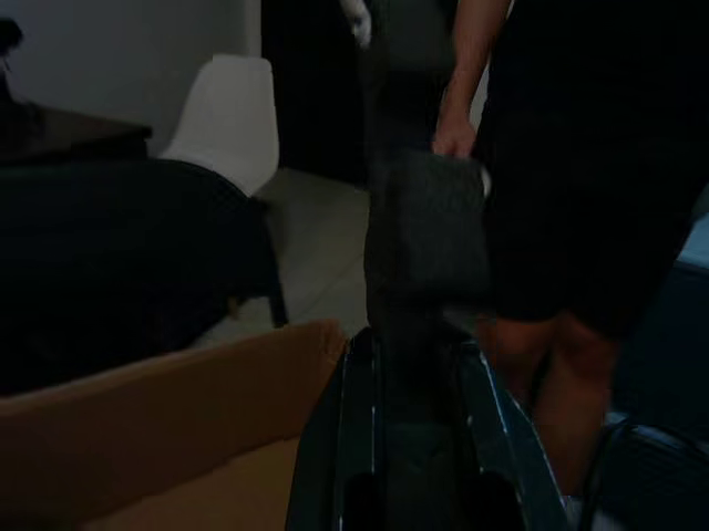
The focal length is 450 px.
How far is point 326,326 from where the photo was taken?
19.64 inches

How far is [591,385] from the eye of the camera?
2.465ft

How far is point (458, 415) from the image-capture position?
7.7cm

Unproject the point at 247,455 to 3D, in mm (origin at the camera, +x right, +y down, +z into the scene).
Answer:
(-135, 226, 542)

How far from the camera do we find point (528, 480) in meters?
0.065

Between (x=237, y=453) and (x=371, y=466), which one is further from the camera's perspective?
(x=237, y=453)

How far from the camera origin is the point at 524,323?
2.169 feet

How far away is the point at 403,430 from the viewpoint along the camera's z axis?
0.083 m

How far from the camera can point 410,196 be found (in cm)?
9.3

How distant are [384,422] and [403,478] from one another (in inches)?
0.41

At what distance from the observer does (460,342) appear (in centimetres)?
9.0

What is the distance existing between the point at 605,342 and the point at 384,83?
71.4cm

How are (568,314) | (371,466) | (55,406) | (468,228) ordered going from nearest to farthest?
(371,466)
(468,228)
(55,406)
(568,314)

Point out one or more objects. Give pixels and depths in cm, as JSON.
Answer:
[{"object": "strip", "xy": [427, 231], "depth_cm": 9.1}]

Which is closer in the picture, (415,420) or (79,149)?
(415,420)

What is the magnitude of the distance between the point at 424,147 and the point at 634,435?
3.202 ft

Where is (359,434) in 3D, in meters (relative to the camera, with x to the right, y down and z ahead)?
(0.000, 0.027, 0.072)

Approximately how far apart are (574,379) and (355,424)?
78.2 centimetres
